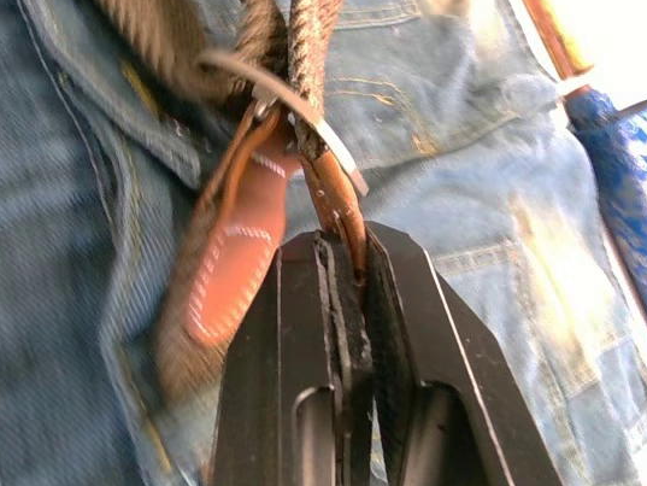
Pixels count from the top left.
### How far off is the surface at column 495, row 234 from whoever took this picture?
Estimated at 27.3 centimetres.

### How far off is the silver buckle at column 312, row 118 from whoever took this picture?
Estimated at 8.3 centimetres.

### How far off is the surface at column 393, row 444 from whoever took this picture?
Estimated at 6.8 centimetres.

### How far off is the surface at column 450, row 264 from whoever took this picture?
Estimated at 23.6 centimetres.

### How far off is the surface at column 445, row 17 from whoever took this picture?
Estimated at 30.9 centimetres.

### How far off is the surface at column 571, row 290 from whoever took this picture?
Estimated at 33.3 centimetres.

